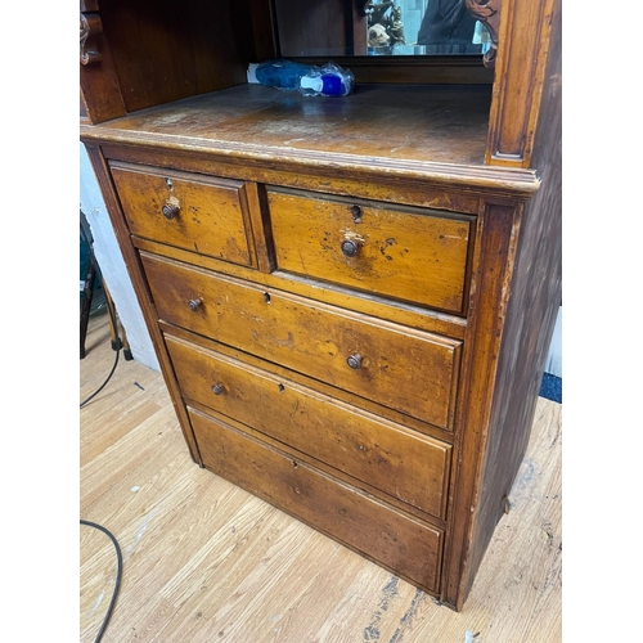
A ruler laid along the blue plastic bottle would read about 0.8 feet.
